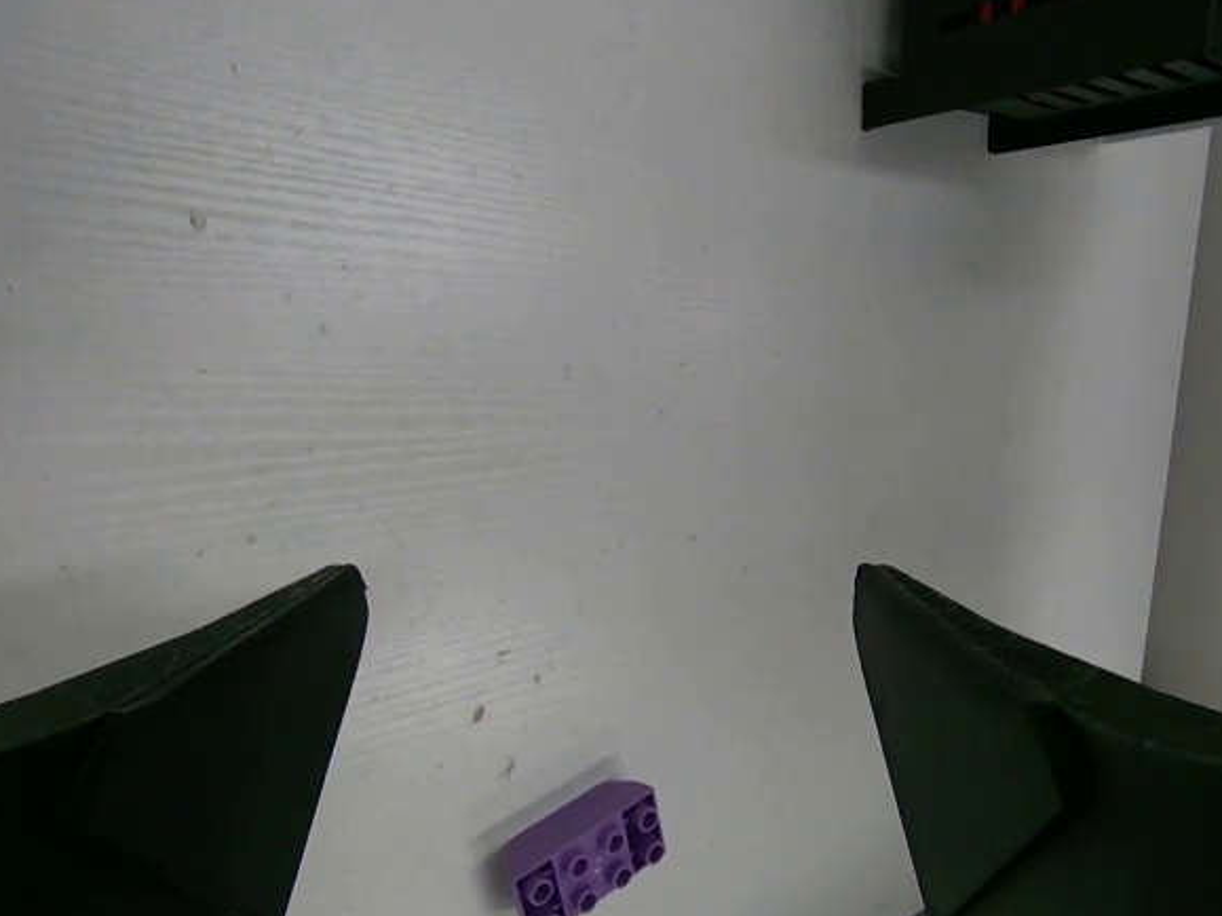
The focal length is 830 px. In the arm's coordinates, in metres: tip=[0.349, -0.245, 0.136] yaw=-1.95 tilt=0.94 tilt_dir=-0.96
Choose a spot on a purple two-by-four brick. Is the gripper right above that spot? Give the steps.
Purple two-by-four brick: pixel (583, 851)
Going straight down, the gripper lands at: (367, 499)
Gap right in the image ≈ 0.066 m
Gap up in the image ≈ -0.133 m
Image right, in the arm's axes = (cos(yaw), sin(yaw)) = (cos(-1.95), sin(-1.95)) = (-0.370, -0.929)
Image up, in the arm's axes = (-sin(yaw), cos(yaw)) = (0.929, -0.370)
Move = gap right · image right + gap up · image up = 0.066 · (-0.370, -0.929) + (-0.133) · (0.929, -0.370) = (-0.148, -0.012) m
Goal = tip + move = (0.349, -0.245) + (-0.148, -0.012) = (0.201, -0.257) m
Length of the move = √((-0.148)² + (-0.012)²) = 0.148 m
Lined up (within 0.02 m)? 0.148 ≥ 0.02, so no
